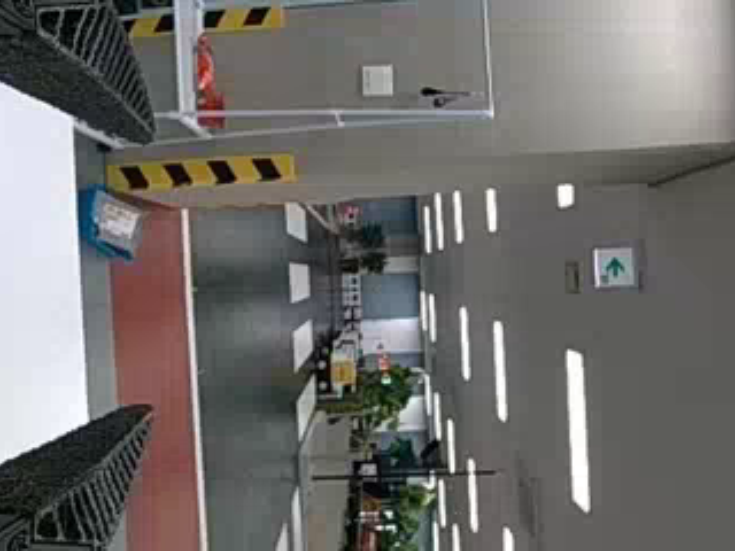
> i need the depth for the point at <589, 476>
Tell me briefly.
The camera is separated from the point at <589, 476> by 390.4 cm.
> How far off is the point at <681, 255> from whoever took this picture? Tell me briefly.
The point at <681, 255> is at a depth of 260.3 cm.
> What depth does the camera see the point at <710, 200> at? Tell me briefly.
Relative to the camera, the point at <710, 200> sits at a depth of 235.8 cm.
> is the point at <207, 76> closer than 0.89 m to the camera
no
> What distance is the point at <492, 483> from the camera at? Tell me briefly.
Relative to the camera, the point at <492, 483> sits at a depth of 713.3 cm.
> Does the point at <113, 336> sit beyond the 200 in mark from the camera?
no
